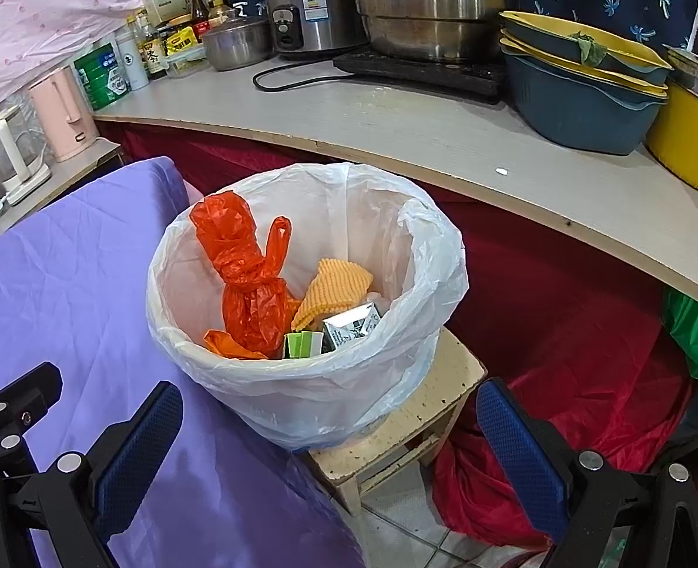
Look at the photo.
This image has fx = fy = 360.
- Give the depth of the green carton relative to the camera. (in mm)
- 262 mm
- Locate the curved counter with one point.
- [416, 136]
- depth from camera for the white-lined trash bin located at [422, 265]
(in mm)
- 242 mm
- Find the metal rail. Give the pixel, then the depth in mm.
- no metal rail visible
